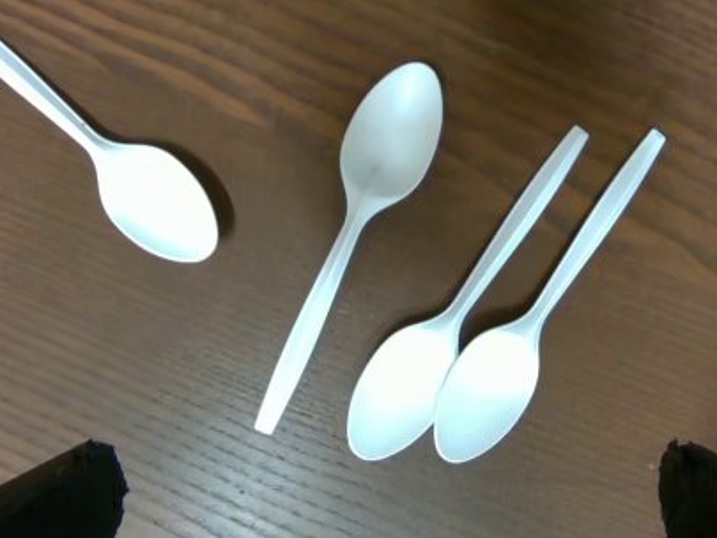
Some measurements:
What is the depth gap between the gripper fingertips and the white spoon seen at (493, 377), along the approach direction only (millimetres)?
Something like 125 mm.
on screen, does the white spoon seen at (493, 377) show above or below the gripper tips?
In the photo, the white spoon seen at (493, 377) is above the gripper tips.
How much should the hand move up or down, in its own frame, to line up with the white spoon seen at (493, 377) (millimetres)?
Go 73 mm down.
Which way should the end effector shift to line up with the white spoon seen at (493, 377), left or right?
It's right for the white spoon seen at (493, 377).
